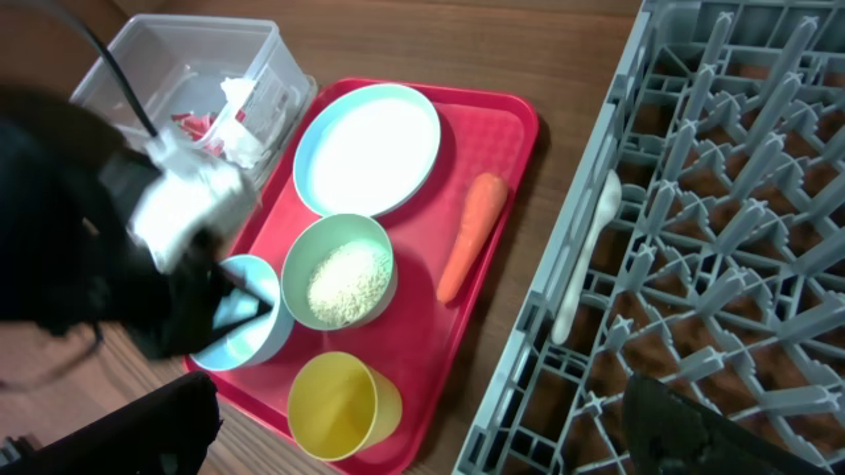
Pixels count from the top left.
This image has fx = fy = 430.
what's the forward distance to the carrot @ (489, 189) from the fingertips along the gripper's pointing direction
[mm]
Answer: 312
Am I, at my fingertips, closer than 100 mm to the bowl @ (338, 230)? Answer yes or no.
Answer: no
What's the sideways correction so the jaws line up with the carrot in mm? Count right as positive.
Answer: 64
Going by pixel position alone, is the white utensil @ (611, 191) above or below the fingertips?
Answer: above
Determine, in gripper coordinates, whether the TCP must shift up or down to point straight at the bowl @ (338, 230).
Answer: down
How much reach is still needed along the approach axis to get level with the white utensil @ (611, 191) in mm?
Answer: 270
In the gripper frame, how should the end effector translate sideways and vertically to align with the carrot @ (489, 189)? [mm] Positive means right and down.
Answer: (64, 55)
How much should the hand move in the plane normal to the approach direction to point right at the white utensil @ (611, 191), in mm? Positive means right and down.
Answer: (161, 43)
